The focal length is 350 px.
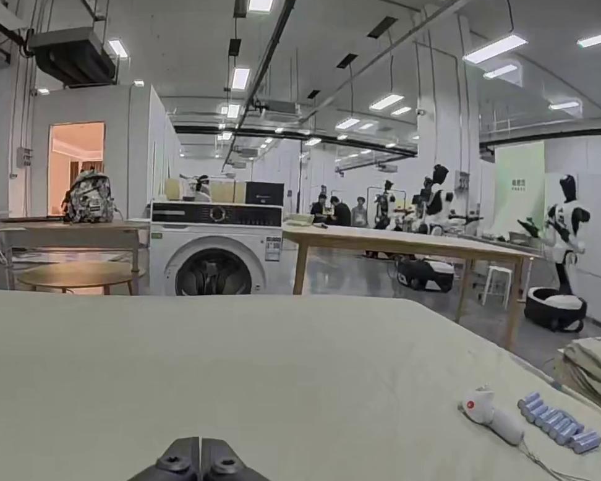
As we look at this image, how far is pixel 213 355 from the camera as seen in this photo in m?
0.612

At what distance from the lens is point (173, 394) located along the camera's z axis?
454mm

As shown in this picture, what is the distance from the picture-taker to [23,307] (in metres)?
0.697

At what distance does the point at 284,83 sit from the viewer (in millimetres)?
8629

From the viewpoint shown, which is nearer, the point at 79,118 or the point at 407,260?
the point at 407,260

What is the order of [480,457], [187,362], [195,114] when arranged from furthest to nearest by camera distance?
[195,114]
[187,362]
[480,457]

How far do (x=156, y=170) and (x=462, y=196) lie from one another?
20.117 ft

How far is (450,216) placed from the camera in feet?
14.043

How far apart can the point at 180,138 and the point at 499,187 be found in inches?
267.68

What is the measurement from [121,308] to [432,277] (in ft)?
13.203

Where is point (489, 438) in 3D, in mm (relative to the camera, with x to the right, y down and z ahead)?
(295, 264, 421)

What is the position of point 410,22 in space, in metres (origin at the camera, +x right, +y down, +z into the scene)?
(2.740, -4.790, 6.868)

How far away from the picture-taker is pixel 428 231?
445.7 cm

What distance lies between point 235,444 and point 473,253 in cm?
185.7

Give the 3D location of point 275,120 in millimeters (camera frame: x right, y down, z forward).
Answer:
(-502, -2975, 8494)

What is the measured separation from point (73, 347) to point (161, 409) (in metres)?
0.272

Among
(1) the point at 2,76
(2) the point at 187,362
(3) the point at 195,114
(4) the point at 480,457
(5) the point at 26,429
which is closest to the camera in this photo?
(5) the point at 26,429

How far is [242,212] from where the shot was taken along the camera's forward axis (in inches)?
60.19

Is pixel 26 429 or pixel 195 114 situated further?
pixel 195 114

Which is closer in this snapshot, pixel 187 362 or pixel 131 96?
pixel 187 362

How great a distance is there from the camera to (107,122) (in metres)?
5.631

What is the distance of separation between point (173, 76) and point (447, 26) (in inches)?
250.53

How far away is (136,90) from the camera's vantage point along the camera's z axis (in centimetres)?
574.8
